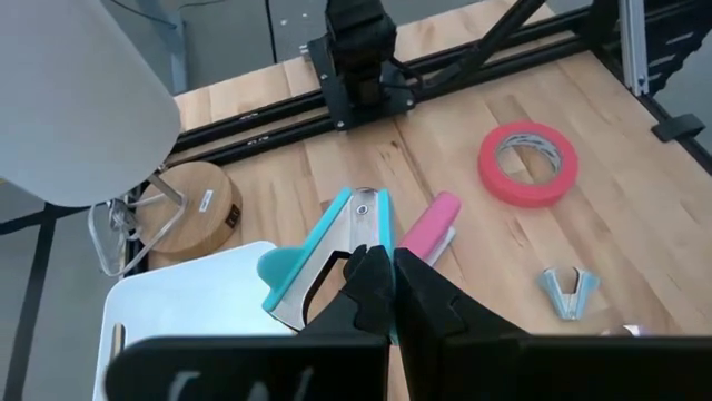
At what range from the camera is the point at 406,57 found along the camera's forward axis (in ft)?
1.997

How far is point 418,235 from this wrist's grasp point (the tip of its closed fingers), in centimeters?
27.4

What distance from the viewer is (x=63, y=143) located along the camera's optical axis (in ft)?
0.914

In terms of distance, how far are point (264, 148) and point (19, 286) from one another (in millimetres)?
1603

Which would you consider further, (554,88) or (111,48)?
(554,88)

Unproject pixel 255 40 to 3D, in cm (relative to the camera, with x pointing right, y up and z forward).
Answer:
(-59.3, 93.6, 205.2)

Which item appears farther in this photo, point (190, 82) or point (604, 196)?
point (190, 82)

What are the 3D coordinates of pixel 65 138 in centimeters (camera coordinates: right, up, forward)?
(-22.8, 5.1, 27.7)

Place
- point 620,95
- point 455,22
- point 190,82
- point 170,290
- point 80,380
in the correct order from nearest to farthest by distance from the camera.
point 170,290 < point 620,95 < point 455,22 < point 80,380 < point 190,82

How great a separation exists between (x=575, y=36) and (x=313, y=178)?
473 mm

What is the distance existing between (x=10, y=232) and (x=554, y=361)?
2.246 metres

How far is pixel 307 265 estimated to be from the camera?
123 millimetres

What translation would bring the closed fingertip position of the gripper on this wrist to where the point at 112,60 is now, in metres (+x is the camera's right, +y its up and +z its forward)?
(-0.206, 0.133, 0.174)

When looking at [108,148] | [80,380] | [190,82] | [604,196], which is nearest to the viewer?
[108,148]

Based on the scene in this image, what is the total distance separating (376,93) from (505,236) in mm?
264

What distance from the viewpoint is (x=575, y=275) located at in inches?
15.98

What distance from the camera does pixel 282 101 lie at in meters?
0.575

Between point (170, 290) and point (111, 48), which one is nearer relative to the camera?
point (111, 48)

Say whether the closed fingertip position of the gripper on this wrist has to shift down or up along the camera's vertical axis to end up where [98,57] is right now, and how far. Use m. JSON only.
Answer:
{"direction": "up", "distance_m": 0.131}

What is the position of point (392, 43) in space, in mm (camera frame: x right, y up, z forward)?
(41, 198, 445)

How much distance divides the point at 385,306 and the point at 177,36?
7.905 ft

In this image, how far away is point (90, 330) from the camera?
1.327 metres

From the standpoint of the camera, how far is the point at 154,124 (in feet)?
1.093

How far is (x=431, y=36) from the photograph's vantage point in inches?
24.68

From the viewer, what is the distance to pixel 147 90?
0.322 m

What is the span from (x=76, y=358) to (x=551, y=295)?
1.584 meters

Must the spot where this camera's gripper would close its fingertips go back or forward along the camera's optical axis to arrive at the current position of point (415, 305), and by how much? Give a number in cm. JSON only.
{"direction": "back", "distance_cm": 3.4}
